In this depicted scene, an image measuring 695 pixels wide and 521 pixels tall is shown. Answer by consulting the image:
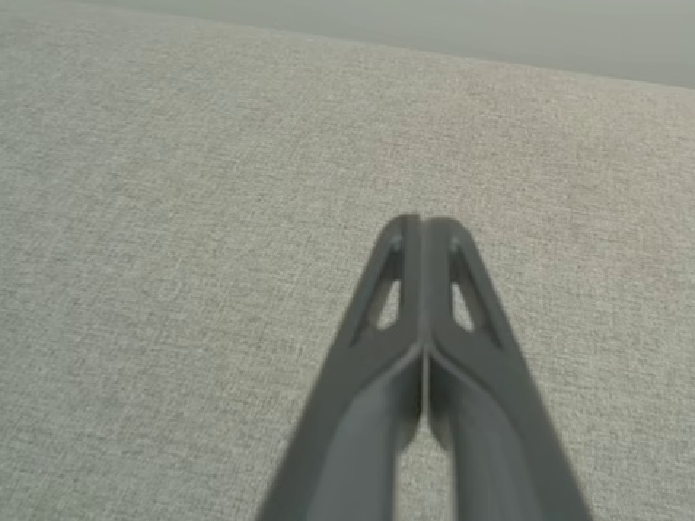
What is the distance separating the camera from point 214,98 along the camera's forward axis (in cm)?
37.9

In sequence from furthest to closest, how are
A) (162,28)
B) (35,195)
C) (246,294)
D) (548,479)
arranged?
1. (162,28)
2. (35,195)
3. (246,294)
4. (548,479)

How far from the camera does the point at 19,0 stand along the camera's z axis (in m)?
0.488

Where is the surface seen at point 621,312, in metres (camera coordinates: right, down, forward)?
(0.107, 0.020, 0.278)

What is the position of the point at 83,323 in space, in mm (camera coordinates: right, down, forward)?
(-95, 22, 271)

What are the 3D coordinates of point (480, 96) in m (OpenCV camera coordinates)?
(0.076, -0.094, 0.401)

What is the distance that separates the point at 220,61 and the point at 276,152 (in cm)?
10.2

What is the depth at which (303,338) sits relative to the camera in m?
0.268

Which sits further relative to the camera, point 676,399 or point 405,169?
point 405,169

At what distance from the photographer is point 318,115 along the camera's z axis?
1.221 feet

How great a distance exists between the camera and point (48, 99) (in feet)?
1.226

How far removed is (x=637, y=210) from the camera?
323mm

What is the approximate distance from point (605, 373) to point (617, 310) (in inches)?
1.27

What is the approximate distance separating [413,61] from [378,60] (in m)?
0.022

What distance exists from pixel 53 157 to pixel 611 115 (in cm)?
29.3

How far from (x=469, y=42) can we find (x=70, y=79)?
14.55 inches

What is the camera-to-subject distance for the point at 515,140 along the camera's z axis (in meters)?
0.363

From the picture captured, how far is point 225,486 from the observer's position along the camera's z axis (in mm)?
231

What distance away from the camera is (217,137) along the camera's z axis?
35.4 centimetres

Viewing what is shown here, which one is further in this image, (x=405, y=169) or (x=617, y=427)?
(x=405, y=169)

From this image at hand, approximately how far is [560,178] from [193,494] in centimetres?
21.4

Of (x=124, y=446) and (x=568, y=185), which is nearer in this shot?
(x=124, y=446)

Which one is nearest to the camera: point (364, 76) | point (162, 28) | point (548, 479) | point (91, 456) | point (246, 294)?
point (548, 479)
